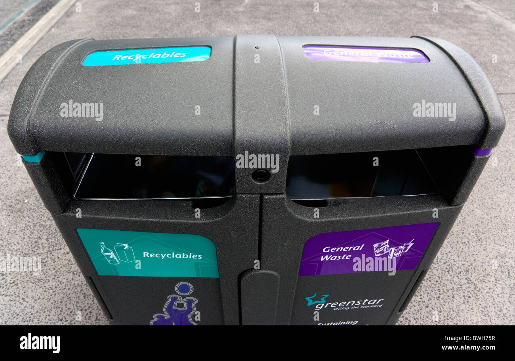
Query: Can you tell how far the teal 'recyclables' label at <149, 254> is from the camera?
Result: 48.5 in
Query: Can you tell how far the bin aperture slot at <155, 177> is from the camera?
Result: 55.1 in
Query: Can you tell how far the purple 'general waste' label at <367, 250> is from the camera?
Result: 49.5 in
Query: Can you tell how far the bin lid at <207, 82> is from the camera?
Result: 44.1 in
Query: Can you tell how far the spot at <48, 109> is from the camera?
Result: 41.9 in
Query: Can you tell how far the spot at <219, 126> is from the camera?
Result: 41.0 in
